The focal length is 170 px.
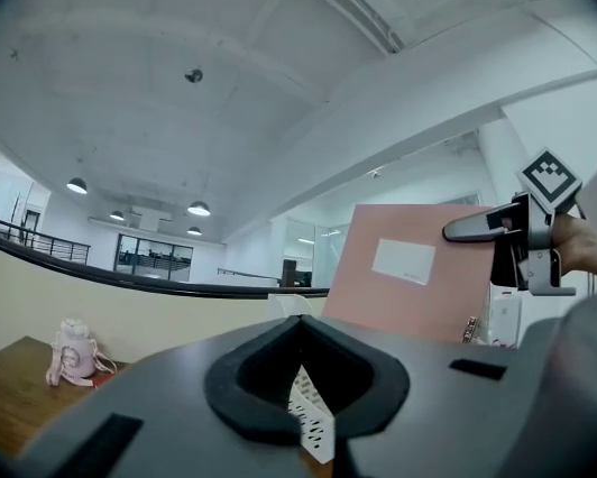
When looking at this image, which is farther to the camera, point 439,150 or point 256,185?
point 256,185

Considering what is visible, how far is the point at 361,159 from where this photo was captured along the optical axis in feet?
4.692

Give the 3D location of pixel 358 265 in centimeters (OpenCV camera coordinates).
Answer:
(11.2, 5.0, 30.7)

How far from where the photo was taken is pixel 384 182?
3.159 meters

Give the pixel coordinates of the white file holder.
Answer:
(311,422)

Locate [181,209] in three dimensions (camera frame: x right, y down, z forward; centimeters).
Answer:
(-436.1, -106.2, 548.4)

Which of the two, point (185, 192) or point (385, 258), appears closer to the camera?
point (385, 258)

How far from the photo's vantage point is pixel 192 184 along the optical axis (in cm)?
444.5

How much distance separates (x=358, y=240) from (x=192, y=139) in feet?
13.044

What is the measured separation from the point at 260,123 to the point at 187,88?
1359mm

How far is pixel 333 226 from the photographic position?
4.316 meters

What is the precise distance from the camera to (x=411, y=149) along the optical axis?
1.176m

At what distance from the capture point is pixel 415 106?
0.983m

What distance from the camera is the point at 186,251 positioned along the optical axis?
5.819 meters

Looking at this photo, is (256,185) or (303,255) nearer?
(256,185)

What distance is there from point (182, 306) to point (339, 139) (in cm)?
204.1

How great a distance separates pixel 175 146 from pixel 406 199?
16.153ft

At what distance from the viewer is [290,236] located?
4.199 metres
